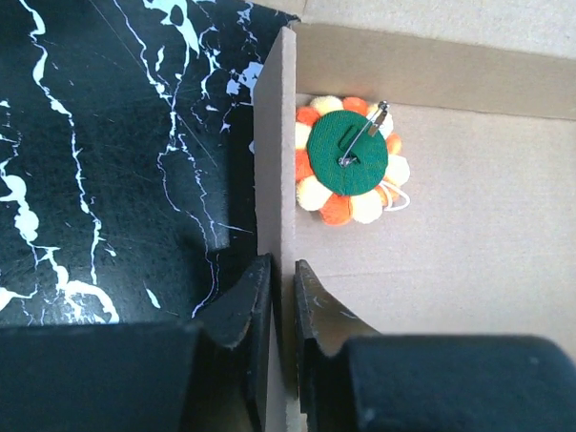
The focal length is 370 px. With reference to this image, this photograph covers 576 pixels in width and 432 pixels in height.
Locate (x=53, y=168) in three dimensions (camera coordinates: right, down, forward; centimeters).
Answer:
(-10.1, -2.0, 15.9)

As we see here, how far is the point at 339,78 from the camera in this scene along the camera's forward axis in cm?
17.3

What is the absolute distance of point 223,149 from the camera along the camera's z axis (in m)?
0.180

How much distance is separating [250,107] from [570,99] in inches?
6.89

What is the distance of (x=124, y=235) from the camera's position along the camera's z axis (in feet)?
0.545

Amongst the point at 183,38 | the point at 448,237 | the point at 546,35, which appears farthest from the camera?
the point at 448,237

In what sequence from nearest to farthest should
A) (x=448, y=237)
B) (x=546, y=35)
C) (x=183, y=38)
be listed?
(x=546, y=35)
(x=183, y=38)
(x=448, y=237)

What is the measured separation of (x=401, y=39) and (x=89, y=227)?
0.492 feet

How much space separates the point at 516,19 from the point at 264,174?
4.62 inches

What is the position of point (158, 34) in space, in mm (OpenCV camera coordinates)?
(-60, -85, 174)

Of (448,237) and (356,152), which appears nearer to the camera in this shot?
(356,152)

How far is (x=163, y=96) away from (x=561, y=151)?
0.242 meters

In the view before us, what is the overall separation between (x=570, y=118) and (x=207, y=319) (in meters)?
0.262

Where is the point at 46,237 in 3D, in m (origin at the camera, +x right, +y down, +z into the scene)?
(-0.103, 0.009, 0.157)

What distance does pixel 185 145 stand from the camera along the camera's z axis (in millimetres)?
175

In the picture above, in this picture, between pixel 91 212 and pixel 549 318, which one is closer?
pixel 91 212

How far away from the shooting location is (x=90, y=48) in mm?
165

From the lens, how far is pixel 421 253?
208mm

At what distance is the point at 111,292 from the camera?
163mm

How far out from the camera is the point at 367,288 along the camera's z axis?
198mm

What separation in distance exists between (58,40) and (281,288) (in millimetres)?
145

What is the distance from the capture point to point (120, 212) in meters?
0.166

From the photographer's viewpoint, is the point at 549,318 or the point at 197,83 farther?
the point at 549,318
